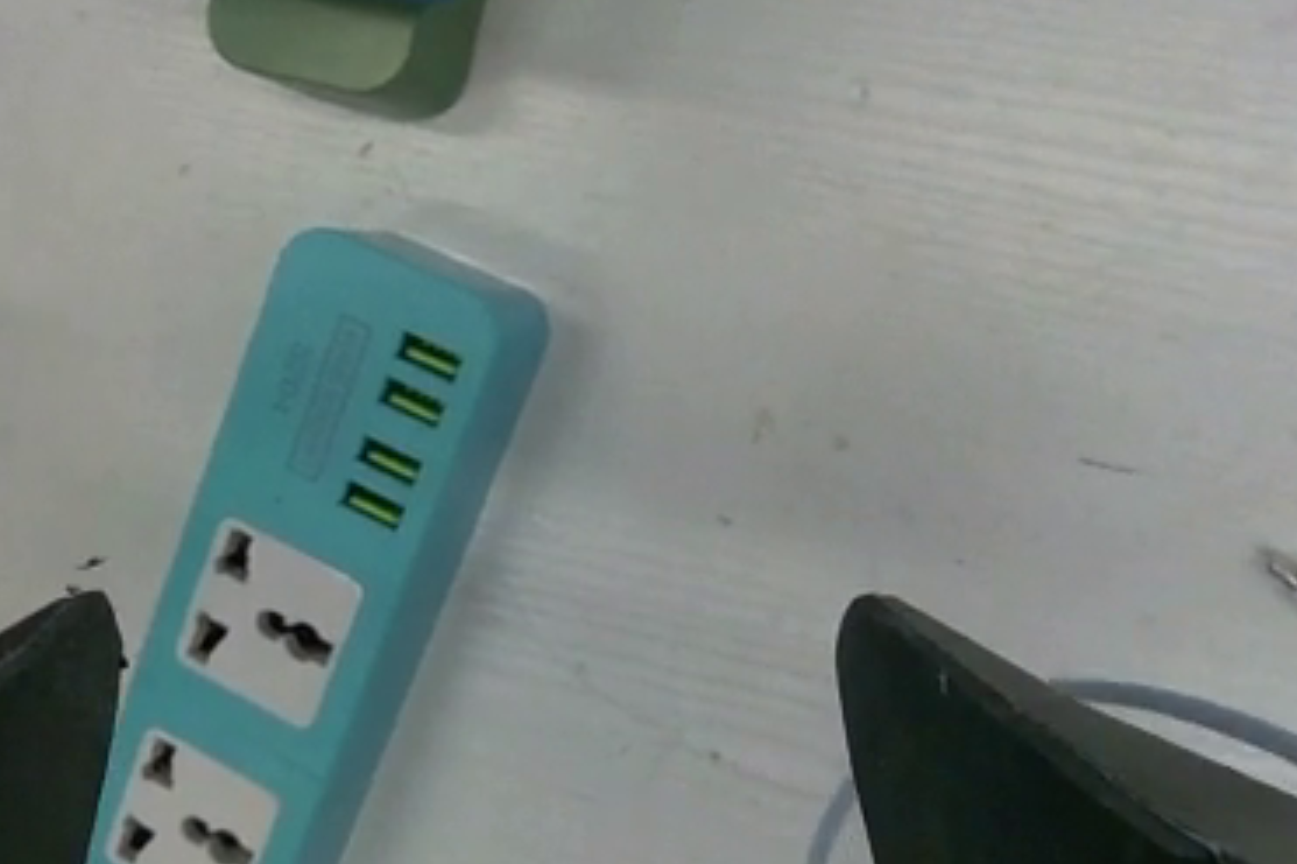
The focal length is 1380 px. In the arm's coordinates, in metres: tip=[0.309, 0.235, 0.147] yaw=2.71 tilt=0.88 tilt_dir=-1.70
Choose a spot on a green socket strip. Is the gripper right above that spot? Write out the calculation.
Green socket strip: at (365, 50)
Going straight down, the gripper lands at: (713, 527)
Gap right in the picture ≈ -0.060 m
Gap up in the picture ≈ 0.090 m
Picture right, in the arm's axes = (cos(yaw), sin(yaw)) = (cos(2.71), sin(2.71)) = (-0.908, 0.418)
Picture up, in the arm's axes = (-sin(yaw), cos(yaw)) = (-0.418, -0.908)
Move = gap right · picture right + gap up · picture up = -0.060 · (-0.908, 0.418) + 0.090 · (-0.418, -0.908) = (0.017, -0.107) m
Goal = tip + move = (0.309, 0.235) + (0.017, -0.107) = (0.326, 0.128) m
Length of the move = √(0.017² + (-0.107)²) = 0.108 m
Lined up (within 0.02 m)? 0.108 ≥ 0.02, so no
